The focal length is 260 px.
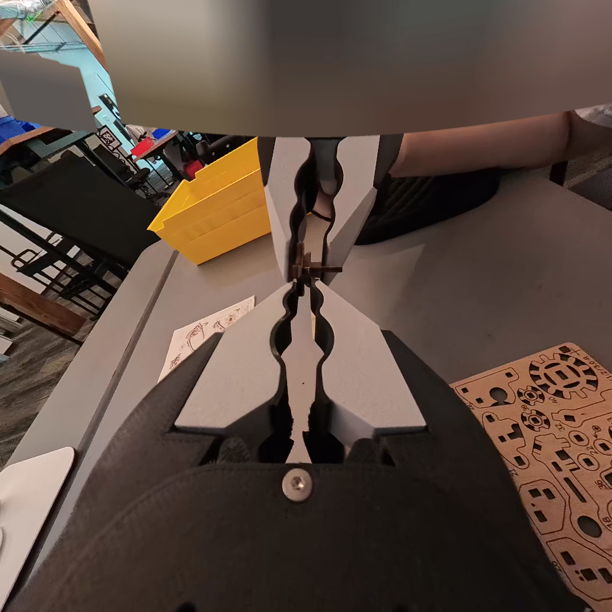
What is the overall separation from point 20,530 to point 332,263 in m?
0.42

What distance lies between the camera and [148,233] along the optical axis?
95.5 cm

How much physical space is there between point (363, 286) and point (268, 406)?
0.23m

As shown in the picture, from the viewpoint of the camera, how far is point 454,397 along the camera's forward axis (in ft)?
0.23

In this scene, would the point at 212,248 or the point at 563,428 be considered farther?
the point at 212,248

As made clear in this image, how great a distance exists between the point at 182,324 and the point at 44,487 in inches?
9.20

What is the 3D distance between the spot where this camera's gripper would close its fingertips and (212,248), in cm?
37.6

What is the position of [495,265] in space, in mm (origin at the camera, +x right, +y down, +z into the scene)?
(169, -36, 230)

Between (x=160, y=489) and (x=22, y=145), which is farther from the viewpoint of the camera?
(x=22, y=145)

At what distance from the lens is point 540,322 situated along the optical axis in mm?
185

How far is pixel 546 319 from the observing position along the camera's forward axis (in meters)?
0.18

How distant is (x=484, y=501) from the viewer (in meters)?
0.05

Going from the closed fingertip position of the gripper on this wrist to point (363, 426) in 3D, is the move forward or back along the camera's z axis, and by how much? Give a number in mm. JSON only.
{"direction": "back", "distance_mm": 88}

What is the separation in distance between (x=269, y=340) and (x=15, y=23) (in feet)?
24.07

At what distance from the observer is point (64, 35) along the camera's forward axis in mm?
4455

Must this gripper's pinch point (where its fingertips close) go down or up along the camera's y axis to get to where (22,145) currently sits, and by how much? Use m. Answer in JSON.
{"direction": "up", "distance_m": 0.995}

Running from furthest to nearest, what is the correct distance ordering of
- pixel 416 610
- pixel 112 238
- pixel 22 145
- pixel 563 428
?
pixel 22 145, pixel 112 238, pixel 563 428, pixel 416 610

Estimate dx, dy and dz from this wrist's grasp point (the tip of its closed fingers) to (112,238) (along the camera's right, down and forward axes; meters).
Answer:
(-0.618, -0.201, 0.668)

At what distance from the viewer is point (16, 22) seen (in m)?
3.96

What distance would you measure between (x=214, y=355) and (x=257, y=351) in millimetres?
14

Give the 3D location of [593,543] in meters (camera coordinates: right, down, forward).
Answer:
(0.131, 0.109, 0.117)

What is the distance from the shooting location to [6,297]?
6.955 feet

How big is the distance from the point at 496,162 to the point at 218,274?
40.7 cm

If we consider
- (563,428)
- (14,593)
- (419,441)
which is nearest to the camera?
(419,441)

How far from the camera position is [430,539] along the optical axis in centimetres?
4.3

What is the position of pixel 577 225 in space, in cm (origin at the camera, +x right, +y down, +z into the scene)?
(23.2, -6.9, 22.0)

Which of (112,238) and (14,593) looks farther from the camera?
(112,238)
